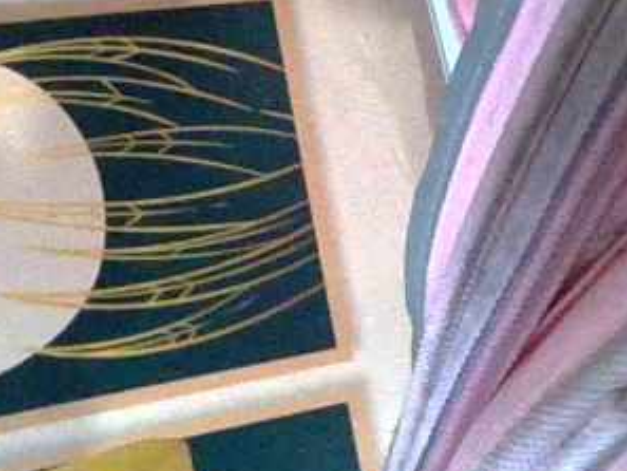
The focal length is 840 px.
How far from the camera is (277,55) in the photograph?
28.33 inches

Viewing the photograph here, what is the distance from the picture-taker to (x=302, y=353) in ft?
2.220

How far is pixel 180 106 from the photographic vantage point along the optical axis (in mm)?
700

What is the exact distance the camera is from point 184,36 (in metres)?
0.712

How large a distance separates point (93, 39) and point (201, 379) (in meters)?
0.291

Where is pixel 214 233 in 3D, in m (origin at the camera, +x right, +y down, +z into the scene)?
(-0.079, -0.003, 0.685)

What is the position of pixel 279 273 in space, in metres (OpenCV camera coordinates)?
(-0.026, 0.030, 0.686)

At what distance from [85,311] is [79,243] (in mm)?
53

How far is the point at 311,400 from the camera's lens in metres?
0.671

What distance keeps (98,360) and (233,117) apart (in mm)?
220

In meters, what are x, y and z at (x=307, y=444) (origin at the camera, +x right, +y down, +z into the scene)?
(-0.004, 0.161, 0.665)

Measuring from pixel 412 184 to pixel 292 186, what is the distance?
10.3cm

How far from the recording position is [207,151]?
0.696 m

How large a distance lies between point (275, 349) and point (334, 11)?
0.298m

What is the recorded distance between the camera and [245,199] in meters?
0.693

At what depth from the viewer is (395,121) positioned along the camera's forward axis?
0.719 metres

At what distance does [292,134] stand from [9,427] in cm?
31.0

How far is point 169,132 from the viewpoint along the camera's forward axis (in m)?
0.695
